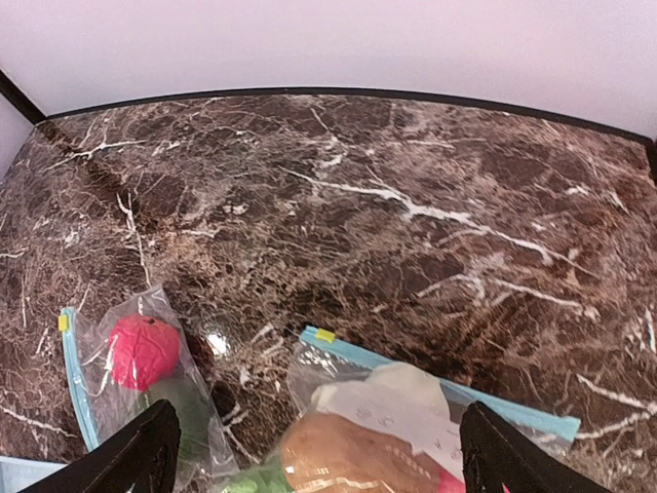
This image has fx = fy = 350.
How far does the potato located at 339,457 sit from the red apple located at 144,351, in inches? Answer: 7.1
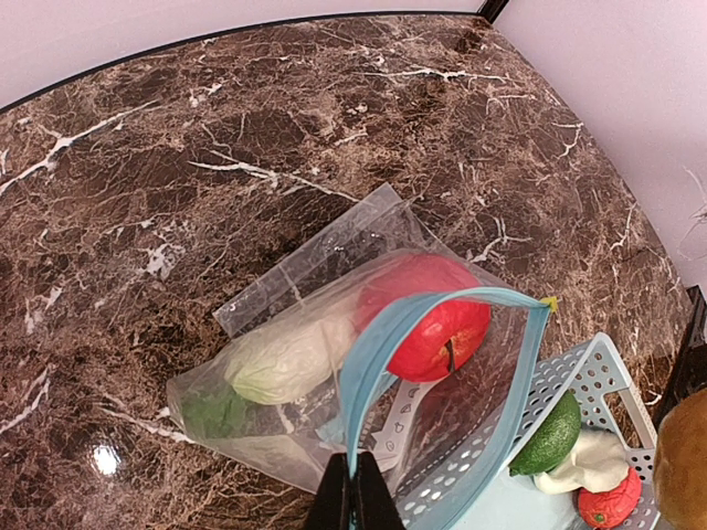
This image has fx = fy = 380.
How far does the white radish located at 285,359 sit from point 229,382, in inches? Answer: 1.6
